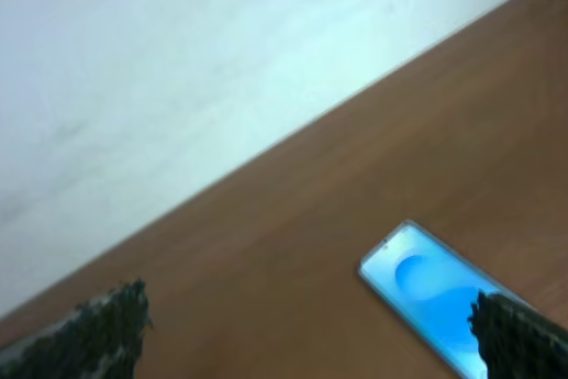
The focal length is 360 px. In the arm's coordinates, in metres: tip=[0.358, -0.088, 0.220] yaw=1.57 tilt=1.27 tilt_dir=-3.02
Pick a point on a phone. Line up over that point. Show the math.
Phone: at (420, 275)
Where the gripper would land: below the picture
Gap right in the picture ≈ 0.015 m
Gap up in the picture ≈ 0.133 m
Picture right, in the arm's axes = (cos(yaw), sin(yaw)) = (cos(1.57), sin(1.57)) = (0.001, 1.000)
Picture up, in the arm's axes = (-sin(yaw), cos(yaw)) = (-1.000, 0.001)
Move = gap right × picture right + gap up × picture up = 0.015 × (0.001, 1.000) + 0.133 × (-1.000, 0.001) = (-0.133, 0.015) m
Target = tip + move = (0.358, -0.088) + (-0.133, 0.015) = (0.225, -0.073) m
Distance to move = √((-0.133)² + 0.015²) = 0.134 m
Lined up to begin with (within 0.02 m)? 0.134 ≥ 0.02, so no
